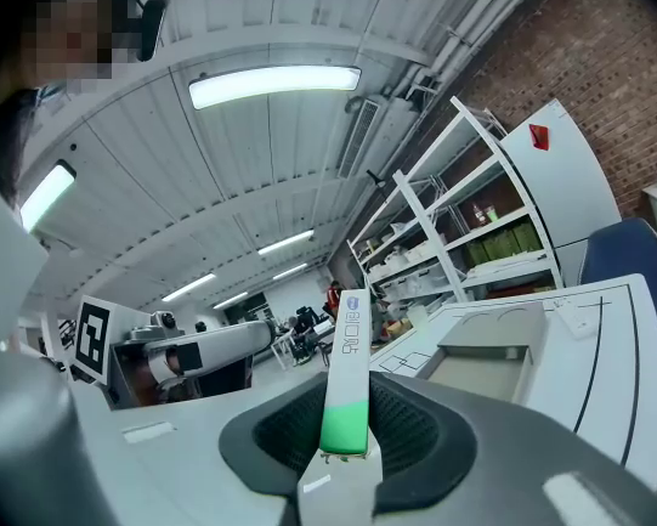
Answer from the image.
The point at x=463, y=263: how much farther than the open box at x=496, y=357? A rough figure will do.

164cm

is the point at x=231, y=158 closer than 400cm to the camera
True or false?

true

Depth to the point at x=242, y=196, please. A rough figure will do.

240cm

